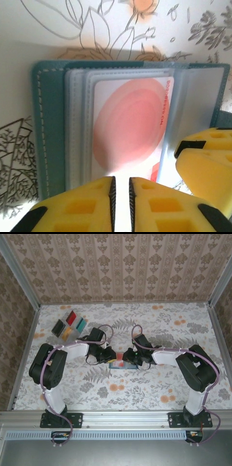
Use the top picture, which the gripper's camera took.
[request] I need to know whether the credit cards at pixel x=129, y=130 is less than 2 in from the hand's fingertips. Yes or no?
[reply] yes
